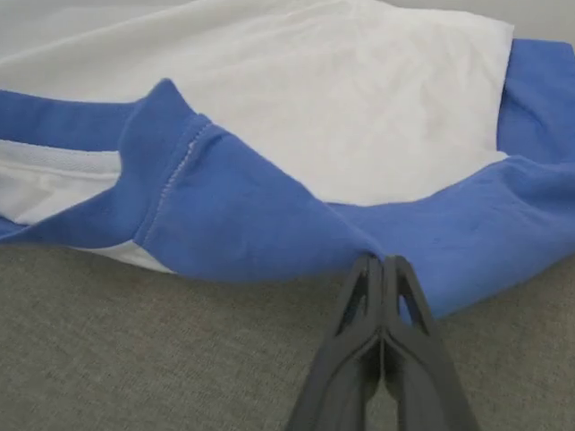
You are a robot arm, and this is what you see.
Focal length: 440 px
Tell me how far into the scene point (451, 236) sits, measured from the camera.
Around 157 mm.
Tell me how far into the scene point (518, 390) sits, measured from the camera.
Around 162 mm.
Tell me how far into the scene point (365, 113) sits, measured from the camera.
Around 247 mm.
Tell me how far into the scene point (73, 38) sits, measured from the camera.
Around 285 mm.
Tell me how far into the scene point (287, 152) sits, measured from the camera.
Around 232 mm.
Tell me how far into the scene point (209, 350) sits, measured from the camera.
Around 187 mm.
